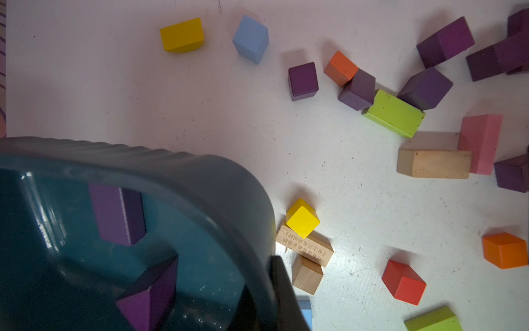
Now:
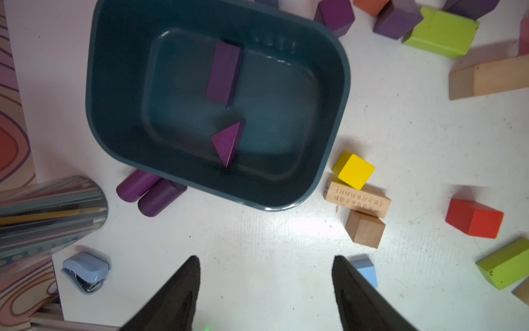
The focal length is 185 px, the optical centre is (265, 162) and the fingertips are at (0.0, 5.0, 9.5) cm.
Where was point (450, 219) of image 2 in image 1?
[384, 278]
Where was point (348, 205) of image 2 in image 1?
[295, 249]
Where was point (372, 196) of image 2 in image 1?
[317, 245]
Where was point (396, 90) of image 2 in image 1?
[352, 154]
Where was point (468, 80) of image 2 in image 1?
[409, 161]
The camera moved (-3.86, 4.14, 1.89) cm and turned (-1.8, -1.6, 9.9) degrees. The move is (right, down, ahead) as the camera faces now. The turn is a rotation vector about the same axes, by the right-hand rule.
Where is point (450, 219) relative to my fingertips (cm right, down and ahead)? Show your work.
Match in image 1: (384, 278)
Lens distortion: small
Without the rotation = (384, 278) rotated by (1.8, 1.6, -9.9) degrees = (407, 250)
Disparity in x = 407 - 450 = -43 px
Pixels from centre = 407 - 265 = 142 px
Depth = (focal length * move right - pixels from centre * move ahead) / disparity = (185 * (-3.86) - 142 * 1.89) / (-43) = (-714.1 - 268.38) / (-43) = -982.48 / (-43) = 22.8 cm
Right of the camera ≈ 22.9 cm
Down from the camera ≈ 6.6 cm
From the fingertips = (right, down, depth) - fingertips = (22.9, 6.6, 22.8) - (0.0, 5.0, 9.5) = (22.9, 1.6, 13.3) cm
Between the fingers? no
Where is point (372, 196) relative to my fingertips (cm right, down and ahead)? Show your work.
Match in image 1: (317, 245)
Lens distortion: small
Without the rotation = (317, 245) rotated by (1.8, 1.6, -9.9) degrees = (335, 228)
Disparity in x = 335 - 372 = -37 px
Pixels from centre = 335 - 265 = 70 px
Depth = (focal length * move right - pixels from centre * move ahead) / disparity = (185 * (-3.86) - 70 * 1.89) / (-37) = (-714.1 - 132.3) / (-37) = -846.4 / (-37) = 22.9 cm
Right of the camera ≈ 13.2 cm
Down from the camera ≈ 3.9 cm
From the fingertips = (right, down, depth) - fingertips = (13.2, 3.9, 22.9) - (0.0, 5.0, 9.5) = (13.2, -1.1, 13.4) cm
Between the fingers? no
